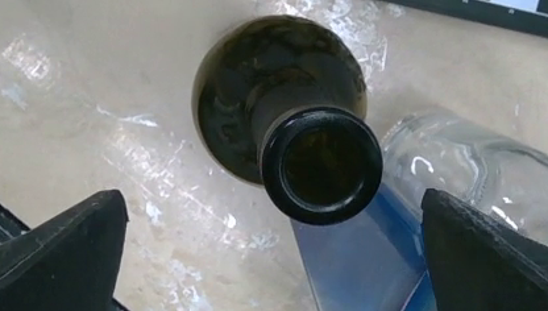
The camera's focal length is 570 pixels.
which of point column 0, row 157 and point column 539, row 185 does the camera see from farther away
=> Point column 0, row 157
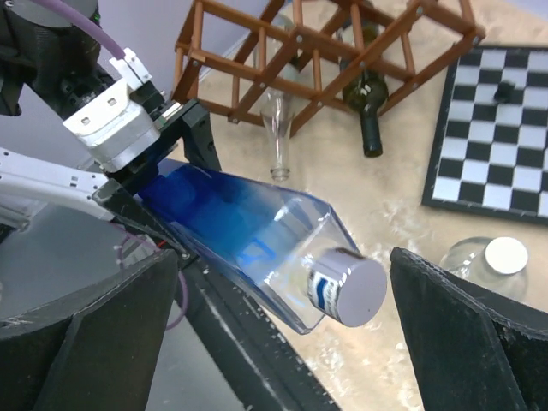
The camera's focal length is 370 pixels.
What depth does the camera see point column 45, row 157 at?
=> About 31.3 inches
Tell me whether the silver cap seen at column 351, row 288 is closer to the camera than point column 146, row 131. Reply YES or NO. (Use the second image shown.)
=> YES
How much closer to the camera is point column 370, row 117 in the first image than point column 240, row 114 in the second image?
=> 8.1 inches
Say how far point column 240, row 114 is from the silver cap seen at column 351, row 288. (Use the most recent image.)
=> About 19.7 inches
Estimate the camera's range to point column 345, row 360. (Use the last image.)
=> About 21.4 inches
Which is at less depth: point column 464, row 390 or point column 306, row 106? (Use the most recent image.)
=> Point column 464, row 390
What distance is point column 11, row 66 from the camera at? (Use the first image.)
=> About 16.0 inches
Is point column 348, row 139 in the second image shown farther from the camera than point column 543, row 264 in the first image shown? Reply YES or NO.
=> YES
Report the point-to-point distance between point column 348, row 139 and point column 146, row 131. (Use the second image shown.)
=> About 19.2 inches
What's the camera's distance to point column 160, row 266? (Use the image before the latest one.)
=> About 17.6 inches
